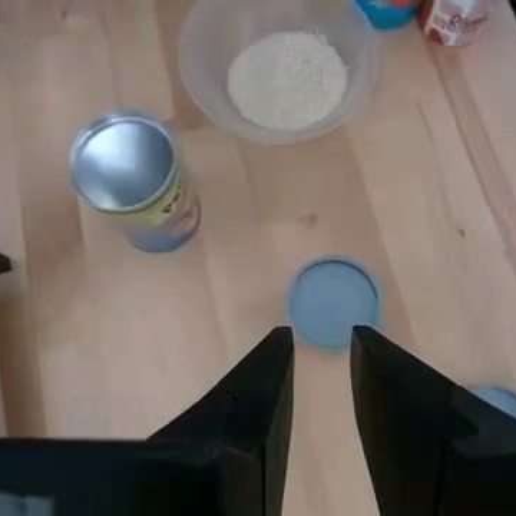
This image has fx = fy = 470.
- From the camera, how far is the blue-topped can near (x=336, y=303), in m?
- Around 0.309 meters
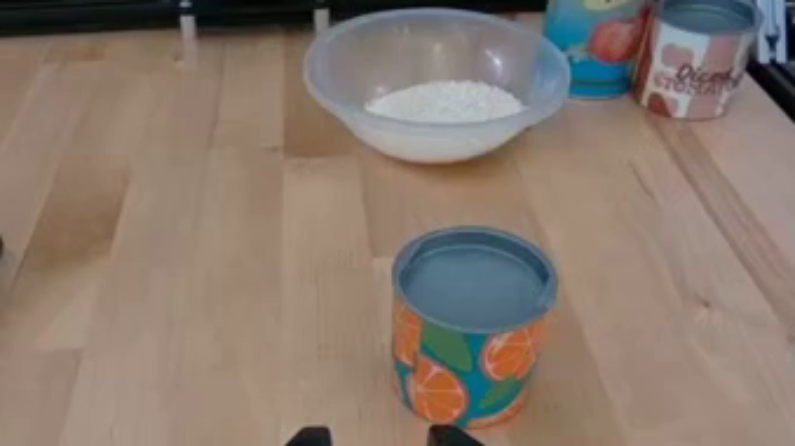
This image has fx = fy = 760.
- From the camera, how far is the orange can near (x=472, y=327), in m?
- Around 0.290 meters
